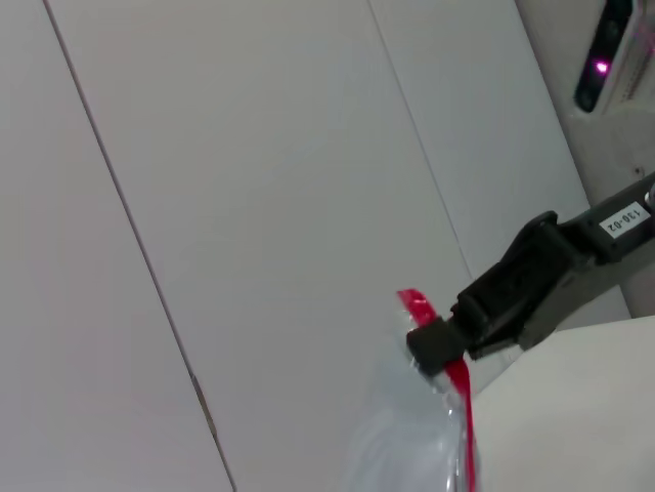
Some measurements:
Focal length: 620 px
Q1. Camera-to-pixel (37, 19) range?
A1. Pixel (37, 19) sits 433 millimetres from the camera.

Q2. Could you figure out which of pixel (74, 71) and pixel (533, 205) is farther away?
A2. When pixel (74, 71) and pixel (533, 205) are compared by camera distance, the farther is pixel (533, 205).

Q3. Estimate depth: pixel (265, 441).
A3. From where the picture was taken, pixel (265, 441) is about 470 millimetres away.

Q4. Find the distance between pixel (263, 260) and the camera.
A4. Pixel (263, 260) has a depth from the camera of 505 millimetres.

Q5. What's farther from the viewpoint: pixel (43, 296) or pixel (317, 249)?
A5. Comparing how far pixel (43, 296) and pixel (317, 249) are from the camera, the farther is pixel (317, 249).

